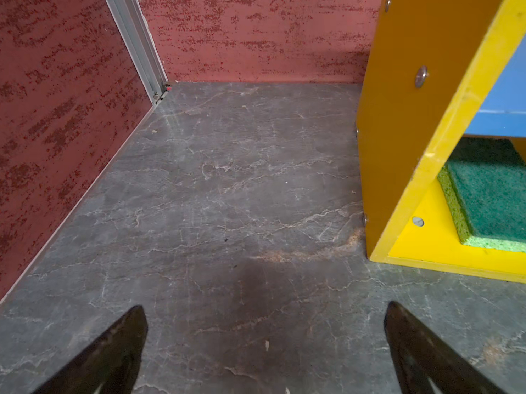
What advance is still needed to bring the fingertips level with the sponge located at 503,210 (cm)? 10
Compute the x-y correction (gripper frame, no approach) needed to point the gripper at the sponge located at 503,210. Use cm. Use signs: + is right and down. [+20, +2]
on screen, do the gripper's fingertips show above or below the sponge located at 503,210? below
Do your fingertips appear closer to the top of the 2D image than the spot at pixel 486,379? yes
